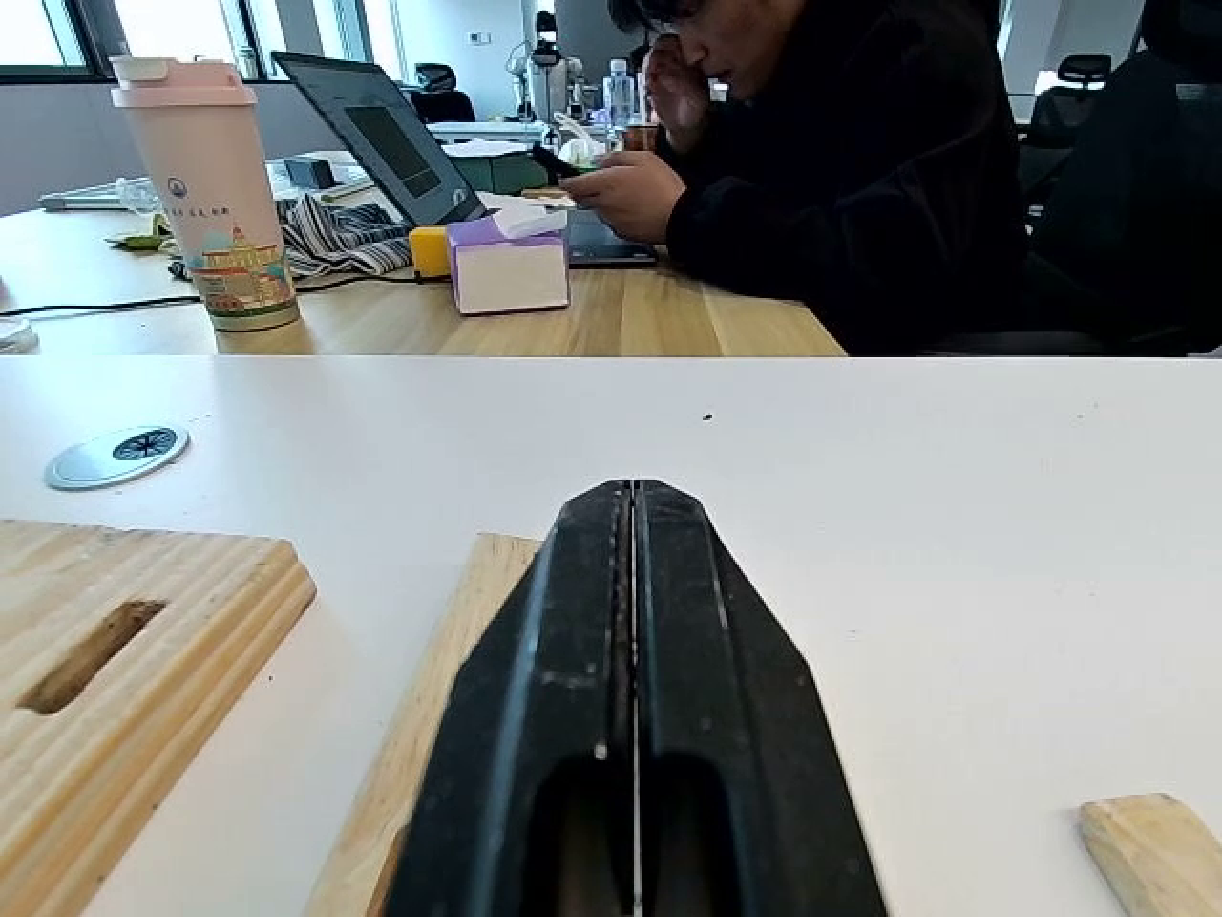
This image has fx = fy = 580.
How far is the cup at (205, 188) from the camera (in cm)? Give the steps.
True span ≈ 7.6 cm
Endpoints: (162, 208), (263, 164)
Span in the image = sqrt((263 - 162)^2 + (208 - 164)^2) = 110 px
Distance = focal length * true span / span in the image = 580 * 7.6 / 110 = 40.1 cm
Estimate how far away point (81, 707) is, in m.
0.140
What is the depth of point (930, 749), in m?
0.160
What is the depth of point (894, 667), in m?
0.184
